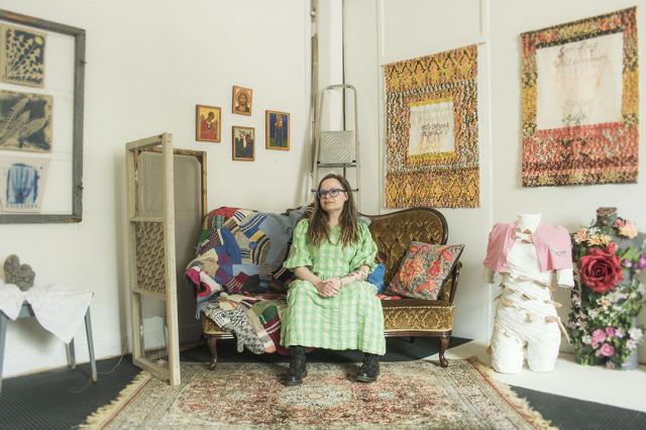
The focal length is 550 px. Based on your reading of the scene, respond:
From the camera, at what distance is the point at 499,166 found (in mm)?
3977

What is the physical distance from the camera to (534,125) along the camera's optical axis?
3777mm

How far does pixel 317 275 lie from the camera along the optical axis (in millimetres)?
3264

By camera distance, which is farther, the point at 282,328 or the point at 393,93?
the point at 393,93

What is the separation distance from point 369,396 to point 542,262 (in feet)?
4.21

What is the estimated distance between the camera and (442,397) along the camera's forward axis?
281 cm

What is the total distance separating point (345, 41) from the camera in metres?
4.90

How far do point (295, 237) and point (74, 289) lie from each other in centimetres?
128

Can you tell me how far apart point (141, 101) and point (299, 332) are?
1920 mm

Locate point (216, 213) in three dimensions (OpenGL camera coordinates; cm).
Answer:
(-76, 1, -392)

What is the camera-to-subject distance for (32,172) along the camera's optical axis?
3219mm

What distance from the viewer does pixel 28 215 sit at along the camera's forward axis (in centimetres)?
320

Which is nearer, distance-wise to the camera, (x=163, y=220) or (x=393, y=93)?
(x=163, y=220)

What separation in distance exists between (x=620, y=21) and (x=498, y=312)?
1.94 meters

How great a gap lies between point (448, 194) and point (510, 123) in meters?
0.68

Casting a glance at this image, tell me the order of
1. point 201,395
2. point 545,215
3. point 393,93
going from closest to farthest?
1. point 201,395
2. point 545,215
3. point 393,93

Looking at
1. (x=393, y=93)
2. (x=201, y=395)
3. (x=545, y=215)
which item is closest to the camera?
(x=201, y=395)

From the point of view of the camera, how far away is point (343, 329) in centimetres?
304

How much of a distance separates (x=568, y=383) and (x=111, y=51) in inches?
134

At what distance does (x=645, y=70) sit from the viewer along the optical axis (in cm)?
332

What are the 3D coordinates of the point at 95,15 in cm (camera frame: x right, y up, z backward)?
(-144, 127, -350)

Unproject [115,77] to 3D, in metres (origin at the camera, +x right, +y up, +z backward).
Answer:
(-1.35, 0.90, -3.60)

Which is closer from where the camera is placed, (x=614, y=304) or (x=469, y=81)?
(x=614, y=304)
